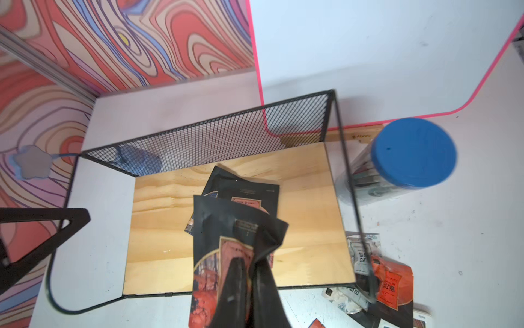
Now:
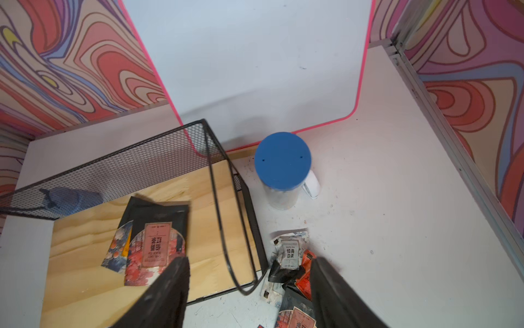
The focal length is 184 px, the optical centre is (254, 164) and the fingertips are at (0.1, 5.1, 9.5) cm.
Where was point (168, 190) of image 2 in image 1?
[254, 166]
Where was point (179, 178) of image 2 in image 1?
[266, 154]
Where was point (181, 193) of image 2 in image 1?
[268, 171]
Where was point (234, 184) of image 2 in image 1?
[330, 170]
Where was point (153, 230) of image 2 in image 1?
[241, 205]
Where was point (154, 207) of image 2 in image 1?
[240, 181]
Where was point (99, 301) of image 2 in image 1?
[182, 264]
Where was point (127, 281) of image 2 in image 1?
[212, 251]
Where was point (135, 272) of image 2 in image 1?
[222, 245]
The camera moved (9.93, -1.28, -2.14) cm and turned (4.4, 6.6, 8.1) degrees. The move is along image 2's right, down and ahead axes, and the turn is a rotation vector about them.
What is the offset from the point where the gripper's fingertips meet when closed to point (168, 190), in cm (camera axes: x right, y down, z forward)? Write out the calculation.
Same point in image 1: (254, 166)
Lens distortion: small
Without the rotation = (254, 166) rotated by (-4.4, -6.6, -8.1) degrees = (234, 182)
Shift in x = 234 - 168 = 66 px
Pixels from centre = 234 - 254 = -20 px
Depth = (focal length · move right - pixels from centre · move ahead) / shift = (184 · 9.93 - (-20) · (-2.14)) / 66 = (1827.12 - 42.8) / 66 = 1784.32 / 66 = 27.0 cm
Right of the camera ≈ -12.6 cm
Down from the camera ≈ 3.6 cm
From the fingertips = (right, down, depth) - fingertips = (-12.6, 3.6, 27.0) - (0.1, 5.1, 9.5) = (-12.7, -1.5, 17.5) cm
Would the fingertips close on that exact spot? no
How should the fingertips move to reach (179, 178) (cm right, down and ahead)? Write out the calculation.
Same point in image 1: (266, 154)
Lens distortion: small
Without the rotation = (266, 154) rotated by (-4.4, -6.6, -8.1) degrees = (244, 168)
Shift in x = 244 - 179 = 65 px
Pixels from centre = 244 - 254 = -10 px
Depth = (focal length · move right - pixels from centre · move ahead) / shift = (184 · 9.93 - (-10) · (-2.14)) / 65 = (1827.12 - 21.4) / 65 = 1805.72 / 65 = 27.8 cm
Right of the camera = (x - centre x) · depth / focal length = (179 - 254) · 27.8 / 184 = -11.3 cm
Down from the camera = (y - centre y) · depth / focal length = (178 - 164) · 27.8 / 184 = 2.1 cm
From the fingertips = (right, down, depth) - fingertips = (-11.3, 2.1, 27.8) - (0.1, 5.1, 9.5) = (-11.4, -3.0, 18.3) cm
Would the fingertips close on that exact spot? no
